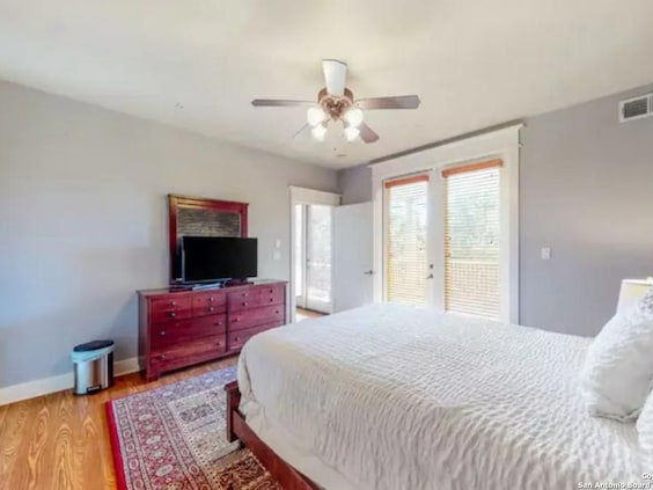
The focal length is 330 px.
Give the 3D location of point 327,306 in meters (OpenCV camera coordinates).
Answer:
(0.02, 1.11, 5.94)

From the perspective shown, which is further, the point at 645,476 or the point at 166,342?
the point at 166,342

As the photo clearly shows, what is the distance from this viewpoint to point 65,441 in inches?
83.4

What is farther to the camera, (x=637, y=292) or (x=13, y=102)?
(x=13, y=102)

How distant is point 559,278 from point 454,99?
194 centimetres

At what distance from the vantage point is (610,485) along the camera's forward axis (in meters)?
0.77

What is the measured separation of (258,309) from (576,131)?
3.68 meters

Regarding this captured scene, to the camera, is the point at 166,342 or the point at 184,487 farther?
the point at 166,342

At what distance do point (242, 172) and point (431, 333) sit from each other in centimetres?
316

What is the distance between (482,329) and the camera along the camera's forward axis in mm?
2108

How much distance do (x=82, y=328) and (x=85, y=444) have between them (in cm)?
130

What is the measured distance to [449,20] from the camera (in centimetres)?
185

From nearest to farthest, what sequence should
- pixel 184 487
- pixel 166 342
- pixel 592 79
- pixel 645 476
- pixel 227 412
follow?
1. pixel 645 476
2. pixel 184 487
3. pixel 227 412
4. pixel 592 79
5. pixel 166 342

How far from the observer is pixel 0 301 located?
8.73 feet

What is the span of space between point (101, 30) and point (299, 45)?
1.19 m

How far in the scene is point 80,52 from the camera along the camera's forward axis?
88.2 inches

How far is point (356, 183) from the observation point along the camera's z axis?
5141 millimetres

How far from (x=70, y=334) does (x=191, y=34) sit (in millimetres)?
2742

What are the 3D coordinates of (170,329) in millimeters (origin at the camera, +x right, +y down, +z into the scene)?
(-1492, 812, 3173)

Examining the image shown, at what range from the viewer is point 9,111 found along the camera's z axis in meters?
2.70

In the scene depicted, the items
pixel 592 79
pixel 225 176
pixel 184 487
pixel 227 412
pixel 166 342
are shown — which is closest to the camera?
pixel 184 487

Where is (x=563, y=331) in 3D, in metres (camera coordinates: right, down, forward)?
(2.24, 0.82, 3.05)

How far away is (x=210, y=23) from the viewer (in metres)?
1.92
